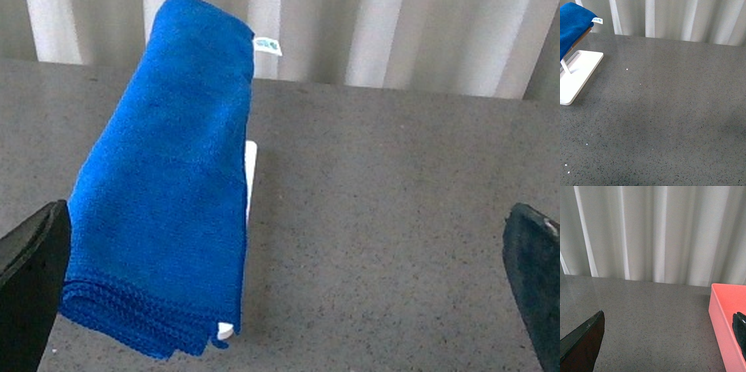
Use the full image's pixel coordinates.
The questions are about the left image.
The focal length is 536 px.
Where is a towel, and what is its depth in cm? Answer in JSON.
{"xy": [168, 171], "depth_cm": 31.6}
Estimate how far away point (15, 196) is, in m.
0.512
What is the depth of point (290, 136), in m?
0.619
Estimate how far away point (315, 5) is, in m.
0.682
